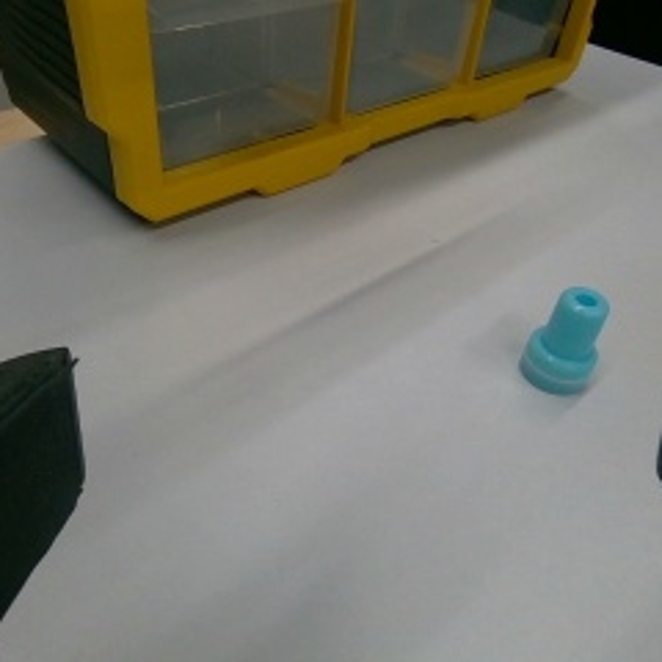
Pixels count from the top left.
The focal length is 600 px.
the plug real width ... 23 millimeters.
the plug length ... 42 millimeters.
